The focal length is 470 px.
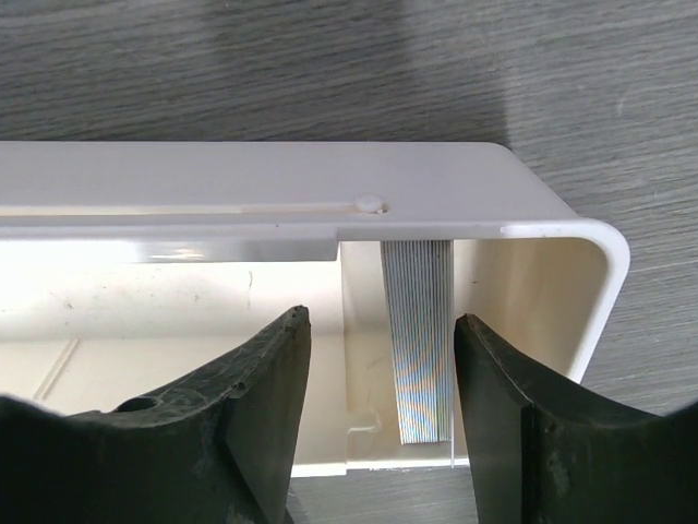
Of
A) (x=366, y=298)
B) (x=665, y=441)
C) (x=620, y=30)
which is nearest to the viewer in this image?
(x=665, y=441)

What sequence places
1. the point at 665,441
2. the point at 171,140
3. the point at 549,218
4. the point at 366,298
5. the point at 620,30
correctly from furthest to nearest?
the point at 366,298 > the point at 171,140 > the point at 620,30 > the point at 549,218 > the point at 665,441

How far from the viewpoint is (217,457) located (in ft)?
0.227

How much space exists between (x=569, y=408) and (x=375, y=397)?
108 millimetres

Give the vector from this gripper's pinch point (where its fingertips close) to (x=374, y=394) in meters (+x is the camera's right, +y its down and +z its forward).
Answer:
(-0.001, 0.031, 0.022)

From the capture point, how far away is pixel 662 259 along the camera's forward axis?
0.591 ft

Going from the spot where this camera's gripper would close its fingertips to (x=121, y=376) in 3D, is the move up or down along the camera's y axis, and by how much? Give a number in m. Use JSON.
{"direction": "down", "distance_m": 0.025}

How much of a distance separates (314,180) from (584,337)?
0.082 metres

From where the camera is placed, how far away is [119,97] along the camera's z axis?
0.145 m

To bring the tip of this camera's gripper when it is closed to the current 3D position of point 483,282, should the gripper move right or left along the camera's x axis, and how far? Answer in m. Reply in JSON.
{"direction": "right", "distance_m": 0.040}

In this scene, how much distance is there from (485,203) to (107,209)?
85 millimetres

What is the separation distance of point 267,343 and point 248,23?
0.287 feet

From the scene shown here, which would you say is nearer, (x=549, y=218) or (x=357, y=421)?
(x=549, y=218)

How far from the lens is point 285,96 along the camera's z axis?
0.144 m

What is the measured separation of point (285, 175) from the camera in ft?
0.412

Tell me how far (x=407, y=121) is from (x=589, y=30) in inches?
2.32

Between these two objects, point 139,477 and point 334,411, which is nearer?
point 139,477

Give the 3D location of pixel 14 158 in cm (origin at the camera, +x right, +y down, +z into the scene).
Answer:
(-9.2, -2.8, 13.8)

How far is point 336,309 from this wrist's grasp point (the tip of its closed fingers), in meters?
0.043

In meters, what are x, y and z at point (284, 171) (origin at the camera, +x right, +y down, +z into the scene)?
(-0.017, -0.024, 0.127)

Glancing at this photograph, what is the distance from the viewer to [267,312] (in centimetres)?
19.1

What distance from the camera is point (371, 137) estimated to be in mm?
151

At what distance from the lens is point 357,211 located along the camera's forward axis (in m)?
0.105

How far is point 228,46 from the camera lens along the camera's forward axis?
0.136 metres

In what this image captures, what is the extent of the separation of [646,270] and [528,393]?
14.2 centimetres

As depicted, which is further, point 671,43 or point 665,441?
point 671,43

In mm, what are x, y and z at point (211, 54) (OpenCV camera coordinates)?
(-39, -59, 137)
